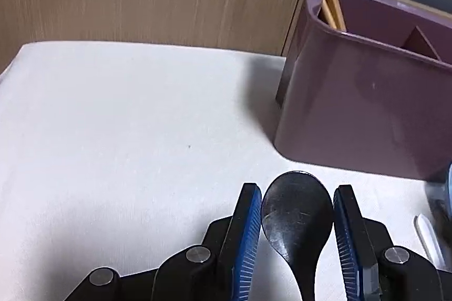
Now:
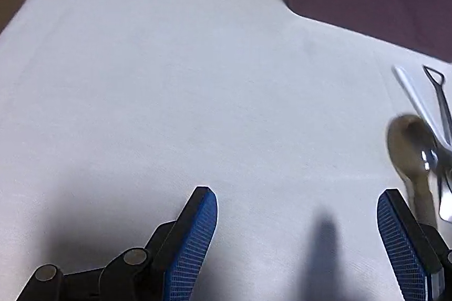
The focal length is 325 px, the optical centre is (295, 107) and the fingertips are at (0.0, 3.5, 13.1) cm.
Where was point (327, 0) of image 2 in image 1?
[320, 144]
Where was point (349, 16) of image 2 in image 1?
[345, 154]
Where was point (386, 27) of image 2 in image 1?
[388, 163]
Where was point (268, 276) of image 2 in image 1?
out of view
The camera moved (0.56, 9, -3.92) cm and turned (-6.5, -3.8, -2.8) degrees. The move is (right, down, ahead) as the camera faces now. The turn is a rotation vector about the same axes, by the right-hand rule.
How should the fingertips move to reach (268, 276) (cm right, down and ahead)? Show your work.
Match in image 1: out of view, so can't triangulate
Estimated depth ≈ 12.9 cm
Right of the camera ≈ -1.2 cm
Down from the camera ≈ 7.4 cm
From the fingertips = (right, down, depth) - fingertips = (-1.2, 7.4, 12.9) - (0.0, 3.5, 13.1) = (-1.2, 3.9, -0.2) cm
Would the fingertips close on that exact spot? no
